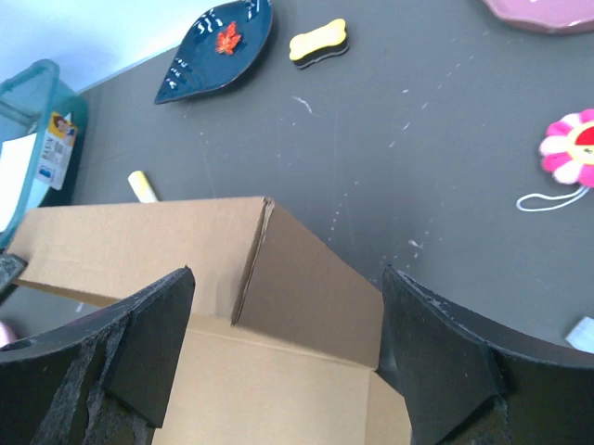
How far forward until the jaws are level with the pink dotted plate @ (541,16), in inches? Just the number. 10.3
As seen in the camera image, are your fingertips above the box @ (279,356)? yes
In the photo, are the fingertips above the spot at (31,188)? no
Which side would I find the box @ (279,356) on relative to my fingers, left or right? left
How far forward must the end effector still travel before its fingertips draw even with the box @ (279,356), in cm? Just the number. 4.8
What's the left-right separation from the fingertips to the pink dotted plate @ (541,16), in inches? right 8.6
